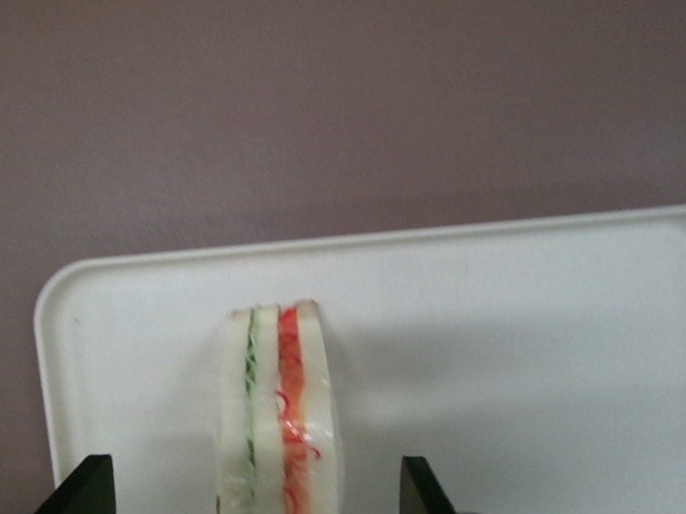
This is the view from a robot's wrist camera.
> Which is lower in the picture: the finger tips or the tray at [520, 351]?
the finger tips
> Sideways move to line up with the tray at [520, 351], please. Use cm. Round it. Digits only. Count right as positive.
14
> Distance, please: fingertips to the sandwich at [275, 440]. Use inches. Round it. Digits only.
1
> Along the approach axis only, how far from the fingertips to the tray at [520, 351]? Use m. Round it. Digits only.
0.11
